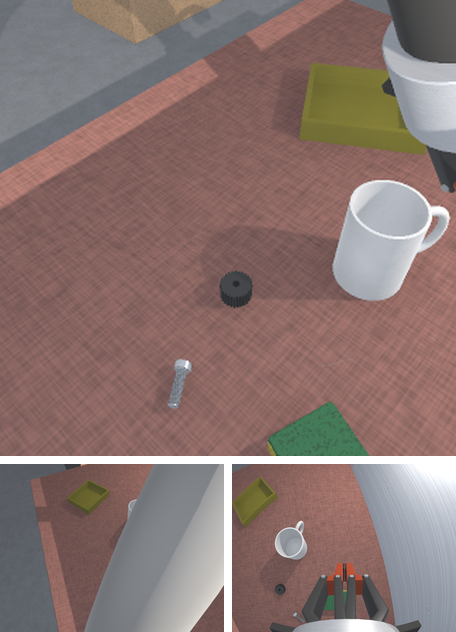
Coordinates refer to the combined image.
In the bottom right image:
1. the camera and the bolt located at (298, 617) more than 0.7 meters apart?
no
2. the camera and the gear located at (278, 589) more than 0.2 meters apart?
yes
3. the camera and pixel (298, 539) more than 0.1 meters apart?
yes
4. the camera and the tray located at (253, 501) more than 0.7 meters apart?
no
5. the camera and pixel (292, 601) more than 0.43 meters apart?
no
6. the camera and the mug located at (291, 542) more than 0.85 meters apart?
no
